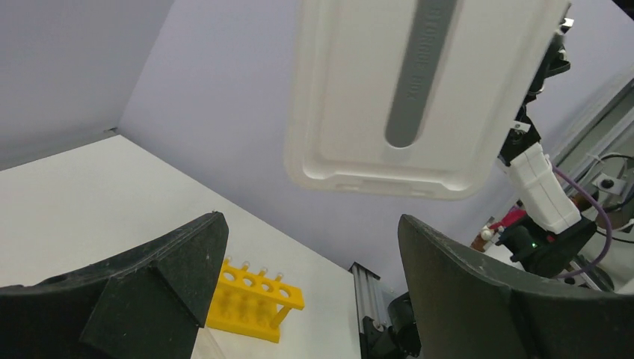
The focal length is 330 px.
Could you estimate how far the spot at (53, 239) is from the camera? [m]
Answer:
About 0.458 m.
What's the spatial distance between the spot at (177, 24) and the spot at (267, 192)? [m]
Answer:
About 0.453 m.
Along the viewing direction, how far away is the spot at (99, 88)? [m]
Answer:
About 0.673 m.
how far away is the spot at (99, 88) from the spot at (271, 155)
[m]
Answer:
About 0.397 m.
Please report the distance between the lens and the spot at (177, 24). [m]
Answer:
About 0.740 m.
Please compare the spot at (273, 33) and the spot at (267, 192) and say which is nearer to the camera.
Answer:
The spot at (273, 33).
